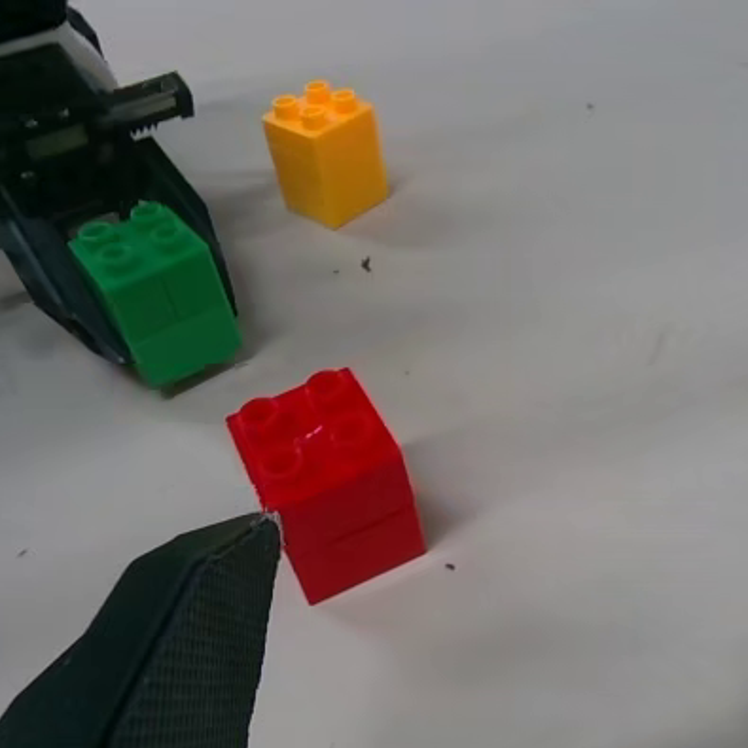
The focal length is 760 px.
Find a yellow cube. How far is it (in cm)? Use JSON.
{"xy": [322, 141], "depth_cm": 26.2}
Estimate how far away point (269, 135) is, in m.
0.273
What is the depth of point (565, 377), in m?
0.210
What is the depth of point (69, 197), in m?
0.235
